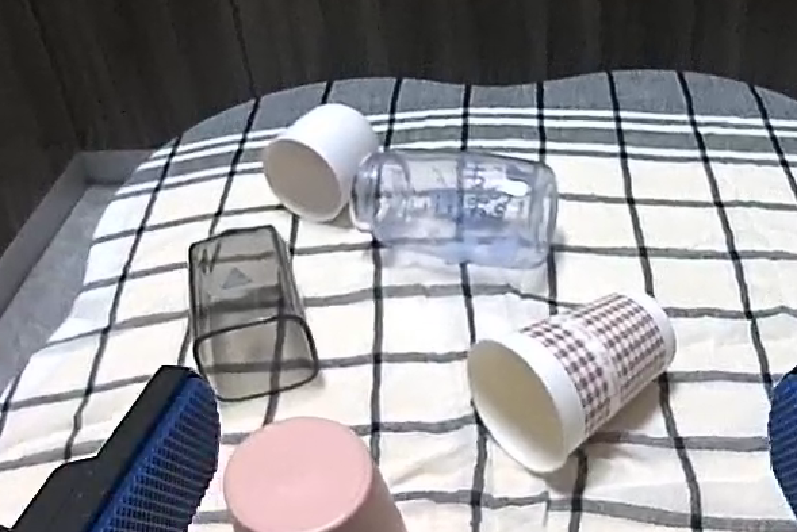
Operator: If a banner gradually covered the image from the bottom up, which of the pink cup at [318, 527] or the white cup at [551, 381] would be hidden first?
Robot: The pink cup.
Operator: Looking from the camera, on which side of the white cup at [551, 381] would you fail to find the pink cup at [318, 527], right or left?
Robot: Right.
